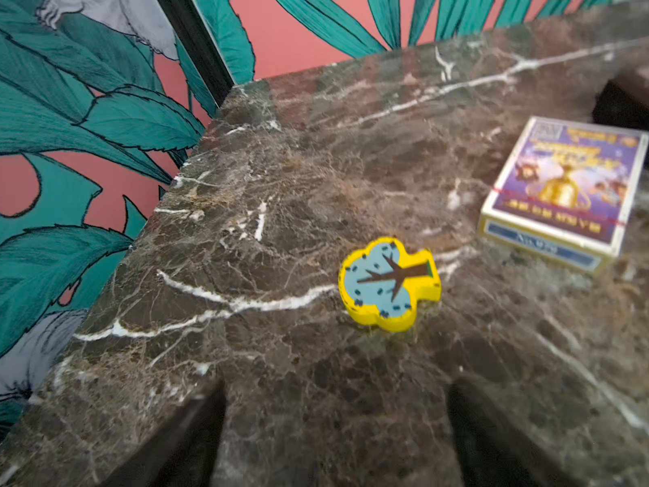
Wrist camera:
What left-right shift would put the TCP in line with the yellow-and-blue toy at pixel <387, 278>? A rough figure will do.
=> 3 cm to the right
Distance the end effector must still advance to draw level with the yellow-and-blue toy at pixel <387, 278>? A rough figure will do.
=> ~6 cm
